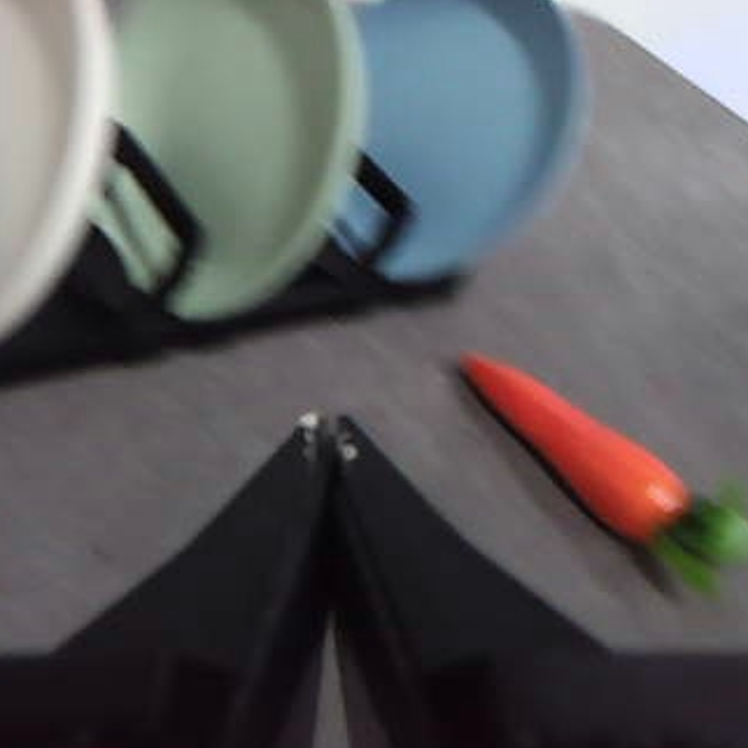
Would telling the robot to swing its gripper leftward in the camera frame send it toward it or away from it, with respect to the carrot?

Away from it.

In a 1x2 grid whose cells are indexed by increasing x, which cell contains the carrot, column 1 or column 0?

Column 1.

